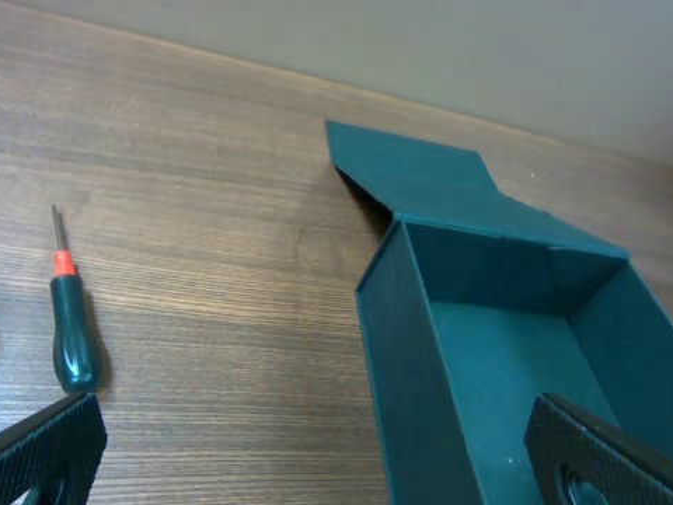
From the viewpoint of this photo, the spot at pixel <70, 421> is 3 in away.
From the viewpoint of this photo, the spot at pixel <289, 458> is 10 in away.
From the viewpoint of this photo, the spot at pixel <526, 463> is 12 in away.
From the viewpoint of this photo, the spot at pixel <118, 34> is 20 in away.
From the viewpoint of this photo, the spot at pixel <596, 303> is 15 in away.
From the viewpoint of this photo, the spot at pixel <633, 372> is 13 in away.
